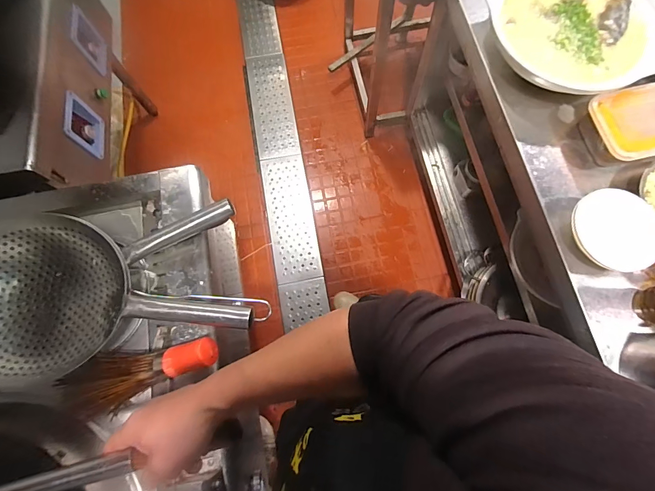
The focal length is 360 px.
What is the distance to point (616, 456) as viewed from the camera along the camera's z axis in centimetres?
13.3

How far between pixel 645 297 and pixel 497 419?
0.658 metres

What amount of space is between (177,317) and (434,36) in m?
1.122

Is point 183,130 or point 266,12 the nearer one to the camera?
point 183,130

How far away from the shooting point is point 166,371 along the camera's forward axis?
1.988 ft

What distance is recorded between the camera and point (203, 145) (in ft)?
5.557

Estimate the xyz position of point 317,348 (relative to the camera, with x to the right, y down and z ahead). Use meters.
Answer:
(-0.009, 0.096, 0.344)

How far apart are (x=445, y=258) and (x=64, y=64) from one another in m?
1.429

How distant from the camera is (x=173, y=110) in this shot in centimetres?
177.8

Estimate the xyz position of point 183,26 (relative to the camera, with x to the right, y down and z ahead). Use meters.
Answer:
(-0.829, -1.262, 2.018)

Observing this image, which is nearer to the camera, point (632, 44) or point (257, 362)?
point (257, 362)

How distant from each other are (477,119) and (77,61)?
1.202m

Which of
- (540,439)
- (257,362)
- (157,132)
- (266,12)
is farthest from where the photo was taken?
(266,12)

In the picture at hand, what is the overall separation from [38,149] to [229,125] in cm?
100.5

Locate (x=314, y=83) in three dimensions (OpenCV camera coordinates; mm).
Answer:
(-66, -823, 1784)

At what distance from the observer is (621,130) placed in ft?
2.194

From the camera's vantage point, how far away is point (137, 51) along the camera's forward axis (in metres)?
1.946

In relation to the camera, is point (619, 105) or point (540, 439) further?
point (619, 105)

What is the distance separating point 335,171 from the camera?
1.648 meters

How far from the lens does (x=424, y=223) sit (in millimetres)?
1568

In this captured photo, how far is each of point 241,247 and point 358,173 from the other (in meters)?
0.618

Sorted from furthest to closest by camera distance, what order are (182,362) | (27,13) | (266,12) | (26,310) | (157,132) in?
(266,12)
(157,132)
(27,13)
(26,310)
(182,362)

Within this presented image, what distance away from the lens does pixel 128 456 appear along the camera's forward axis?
385mm
